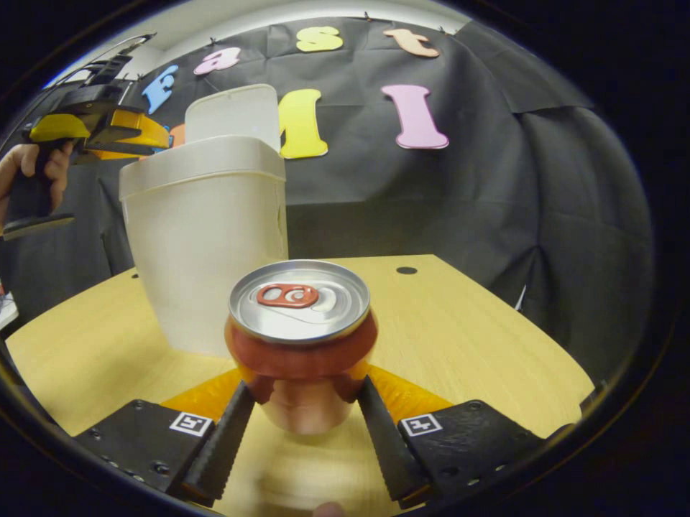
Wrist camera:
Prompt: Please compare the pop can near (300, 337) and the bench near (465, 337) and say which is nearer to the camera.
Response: pop can

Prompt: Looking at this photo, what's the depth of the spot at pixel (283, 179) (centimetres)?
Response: 35.1

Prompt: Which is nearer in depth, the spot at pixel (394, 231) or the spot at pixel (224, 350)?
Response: spot at pixel (224, 350)

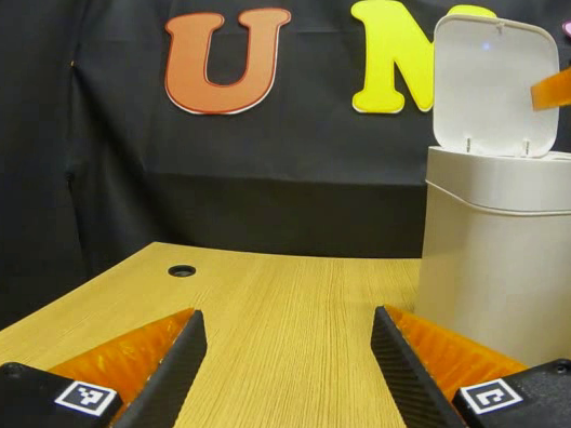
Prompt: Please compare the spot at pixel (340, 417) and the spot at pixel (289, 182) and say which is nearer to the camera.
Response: spot at pixel (340, 417)

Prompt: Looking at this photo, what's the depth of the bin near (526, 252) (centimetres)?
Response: 20.8

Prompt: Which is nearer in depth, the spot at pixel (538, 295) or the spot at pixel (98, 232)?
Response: spot at pixel (538, 295)

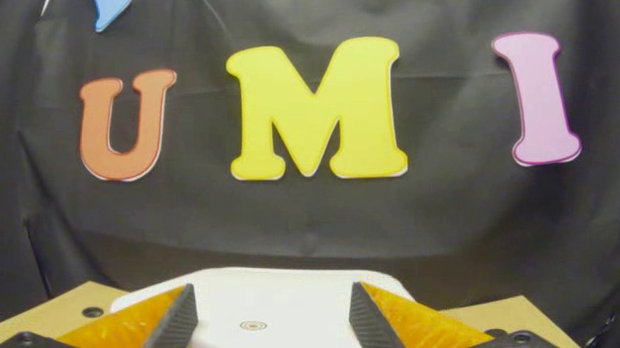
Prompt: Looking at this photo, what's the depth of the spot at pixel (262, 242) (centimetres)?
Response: 64.4

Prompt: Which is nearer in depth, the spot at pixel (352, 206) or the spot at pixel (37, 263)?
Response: spot at pixel (352, 206)

